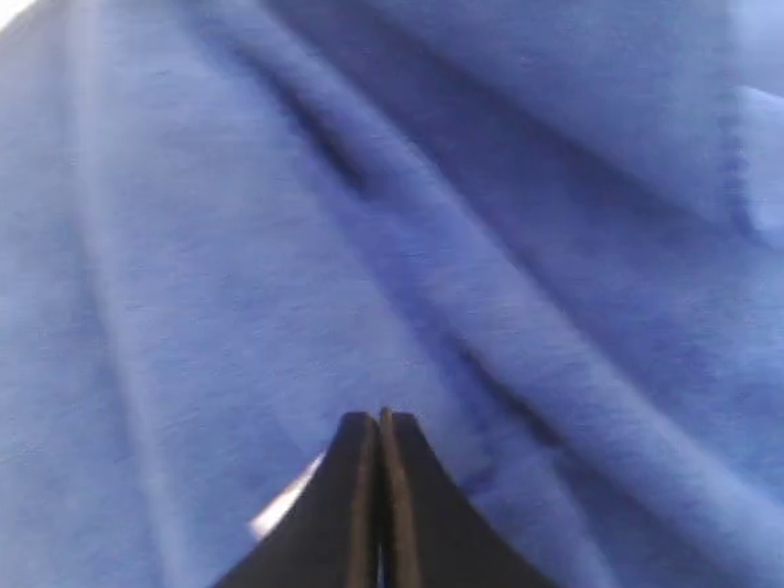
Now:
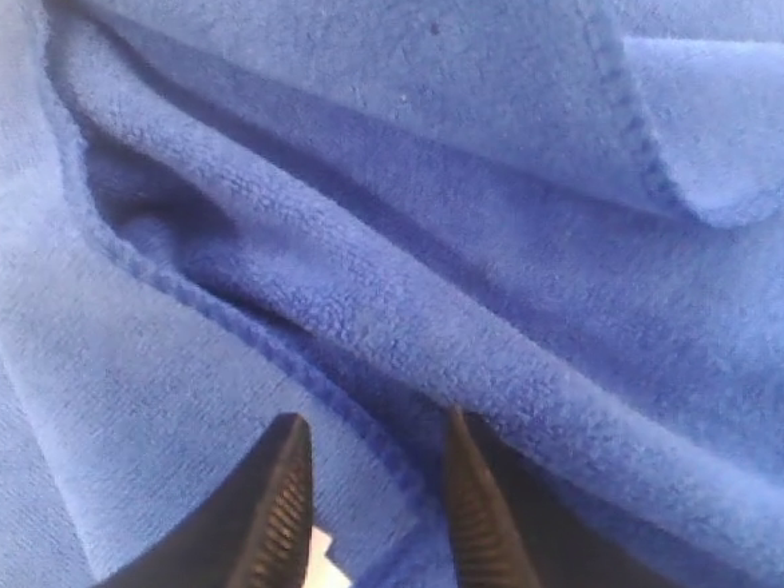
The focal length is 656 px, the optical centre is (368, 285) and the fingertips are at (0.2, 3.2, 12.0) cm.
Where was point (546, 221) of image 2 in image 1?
[598, 215]
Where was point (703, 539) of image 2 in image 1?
[684, 521]
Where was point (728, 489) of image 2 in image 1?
[711, 482]
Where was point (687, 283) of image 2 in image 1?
[703, 297]
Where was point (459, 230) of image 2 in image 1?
[521, 210]
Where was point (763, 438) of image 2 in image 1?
[742, 443]
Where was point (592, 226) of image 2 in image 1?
[636, 228]
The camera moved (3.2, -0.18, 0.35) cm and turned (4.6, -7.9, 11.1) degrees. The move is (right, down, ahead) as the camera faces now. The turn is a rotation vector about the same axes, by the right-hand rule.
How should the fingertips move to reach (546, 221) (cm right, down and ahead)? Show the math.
In image 1: (598, 215)
Lens distortion: small
Without the rotation = (598, 215) rotated by (-4.6, 7.9, -11.1) degrees = (688, 211)
Parallax in x = 688 - 546 = 142 px
Pixels from centre = 688 - 368 = 320 px
Depth = (focal length * move right - pixels from centre * move ahead) / parallax = (656 * 3.2 - 320 * 0.35) / 142 = (2099.2 - 112) / 142 = 1987.2 / 142 = 14.0 cm
Right of the camera = (x - centre x) * depth / focal length = (546 - 368) * 14.0 / 656 = 3.8 cm
Down from the camera = (y - centre y) * depth / focal length = (221 - 285) * 14.0 / 656 = -1.4 cm
Offset = (right, down, depth) - fingertips = (3.8, -1.4, 14.0) - (0.2, 3.2, 12.0) = (3.6, -4.6, 2.0) cm
Is that point where the fingertips would close? no
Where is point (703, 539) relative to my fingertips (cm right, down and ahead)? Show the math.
In image 1: (684, 521)
Lens distortion: small
Without the rotation = (684, 521) rotated by (-4.6, 7.9, -11.1) degrees = (868, 523)
Parallax in x = 868 - 703 = 165 px
Pixels from centre = 868 - 368 = 500 px
Depth = (focal length * move right - pixels from centre * move ahead) / parallax = (656 * 3.2 - 500 * 0.35) / 165 = (2099.2 - 175) / 165 = 1924.2 / 165 = 11.7 cm
Right of the camera ≈ 5.9 cm
Down from the camera ≈ 4.4 cm
Offset = (right, down, depth) - fingertips = (5.9, 4.4, 11.7) - (0.2, 3.2, 12.0) = (5.7, 1.2, -0.3) cm
Is that point where the fingertips would close? no
